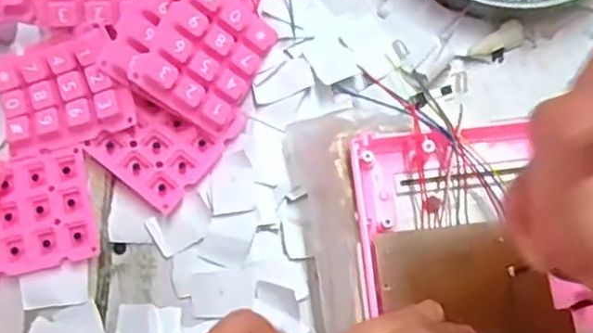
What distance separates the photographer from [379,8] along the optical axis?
33.0cm

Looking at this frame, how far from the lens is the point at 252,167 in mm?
310

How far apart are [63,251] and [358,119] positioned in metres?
0.141

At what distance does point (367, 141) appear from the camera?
11.21 inches

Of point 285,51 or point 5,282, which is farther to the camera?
point 285,51

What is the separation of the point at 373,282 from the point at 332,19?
0.136 meters

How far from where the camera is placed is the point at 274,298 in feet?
0.977

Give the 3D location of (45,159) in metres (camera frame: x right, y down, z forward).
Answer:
(-0.110, -0.003, 0.300)

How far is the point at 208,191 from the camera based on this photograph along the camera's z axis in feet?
1.011

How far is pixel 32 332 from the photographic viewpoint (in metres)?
0.294

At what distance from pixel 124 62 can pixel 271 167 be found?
0.259ft

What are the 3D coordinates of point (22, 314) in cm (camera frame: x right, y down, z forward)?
(-11.9, 6.5, 29.8)

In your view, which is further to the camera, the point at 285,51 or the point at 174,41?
the point at 285,51

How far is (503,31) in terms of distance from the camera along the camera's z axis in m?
0.323

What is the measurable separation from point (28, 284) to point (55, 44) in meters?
0.106

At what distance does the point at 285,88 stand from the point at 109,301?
12.7cm

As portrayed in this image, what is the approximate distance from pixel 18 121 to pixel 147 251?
81 mm

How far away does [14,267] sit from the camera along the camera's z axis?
0.296 metres

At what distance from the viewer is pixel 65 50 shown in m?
0.298

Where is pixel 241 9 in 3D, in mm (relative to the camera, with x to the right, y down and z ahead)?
(-25, -73, 315)
